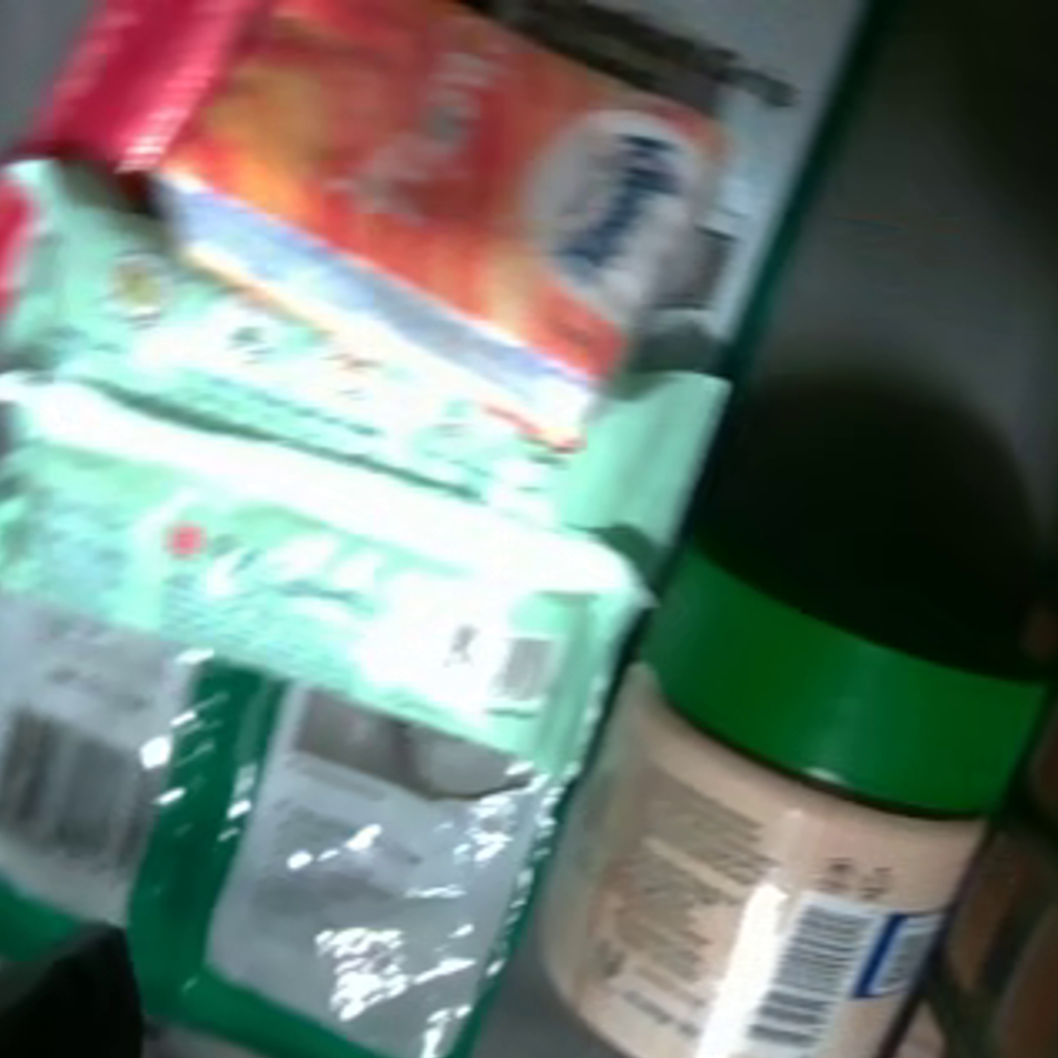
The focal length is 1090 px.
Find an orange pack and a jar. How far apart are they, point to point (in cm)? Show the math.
Orange pack: pixel (428, 181), depth ~ 16.0 cm
Jar: pixel (792, 789), depth ~ 16.6 cm
Gap across the image ~ 10.6 cm
Depth gap = 16.6 - 16.0 = 0.6 cm
Distance = sqrt(gap across the image**2 + depth gap**2) = sqrt(10.6**2 + 0.6**2) = 10.6 cm
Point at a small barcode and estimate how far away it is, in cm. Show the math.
Pixel: (78, 789)
Edges: (0, 768), (150, 814)
Apparent size = sqrt((150 - 0)**2 + (814 - 768)**2) = 157 px
Physical size ~ 3.7 cm
Depth = focal length * physical size / apparent size = 1090 * 3.7 / 157 = 25.7 cm
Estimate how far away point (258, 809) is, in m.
0.24
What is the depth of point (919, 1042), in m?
0.19
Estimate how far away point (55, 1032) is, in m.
0.08
